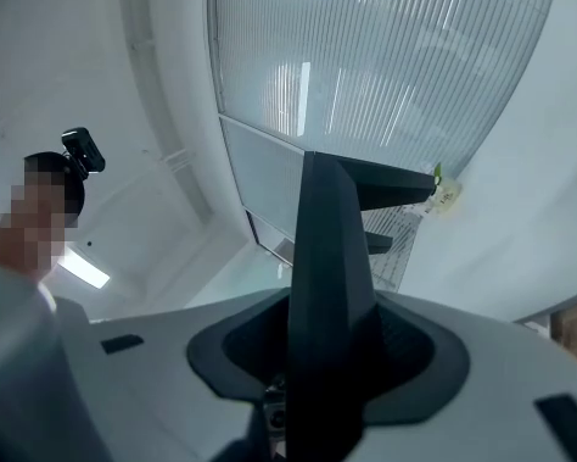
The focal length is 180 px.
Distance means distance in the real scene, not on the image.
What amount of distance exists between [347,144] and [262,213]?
3.989ft

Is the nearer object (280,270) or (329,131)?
(329,131)

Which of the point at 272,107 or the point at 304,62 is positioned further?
the point at 272,107

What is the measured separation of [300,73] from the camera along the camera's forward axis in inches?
25.45

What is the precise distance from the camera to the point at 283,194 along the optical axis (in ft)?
4.496

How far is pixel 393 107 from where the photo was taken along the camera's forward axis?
514 mm

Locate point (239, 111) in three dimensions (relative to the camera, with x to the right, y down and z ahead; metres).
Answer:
(-0.354, -0.764, 1.069)

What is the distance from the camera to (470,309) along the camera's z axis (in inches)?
8.25

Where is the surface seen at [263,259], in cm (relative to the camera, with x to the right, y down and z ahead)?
(-34.1, 38.2, 257.0)

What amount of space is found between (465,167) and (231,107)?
1.365 m

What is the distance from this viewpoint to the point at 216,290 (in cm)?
244.5

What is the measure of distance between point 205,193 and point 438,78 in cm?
287.4

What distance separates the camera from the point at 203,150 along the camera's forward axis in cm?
174.7

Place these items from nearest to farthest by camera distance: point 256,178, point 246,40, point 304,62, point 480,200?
point 480,200 < point 304,62 < point 246,40 < point 256,178

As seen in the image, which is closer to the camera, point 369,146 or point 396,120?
point 396,120

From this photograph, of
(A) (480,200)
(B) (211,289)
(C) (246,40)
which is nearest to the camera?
(A) (480,200)

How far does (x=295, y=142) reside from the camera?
0.943 m

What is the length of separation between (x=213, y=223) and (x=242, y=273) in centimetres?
102.7

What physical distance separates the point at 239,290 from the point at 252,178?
1545 mm

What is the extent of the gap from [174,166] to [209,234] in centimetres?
118.6

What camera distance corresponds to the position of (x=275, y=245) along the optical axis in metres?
2.505

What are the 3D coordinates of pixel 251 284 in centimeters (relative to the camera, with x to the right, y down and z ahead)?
(-48.8, 69.7, 244.3)

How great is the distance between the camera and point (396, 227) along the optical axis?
0.903 m
